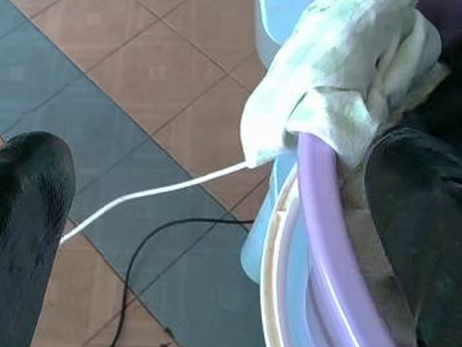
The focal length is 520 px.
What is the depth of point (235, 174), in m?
0.888
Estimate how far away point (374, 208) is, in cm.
10.0
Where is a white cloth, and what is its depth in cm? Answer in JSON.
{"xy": [361, 52], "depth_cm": 24.1}
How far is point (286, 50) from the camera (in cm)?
25.6
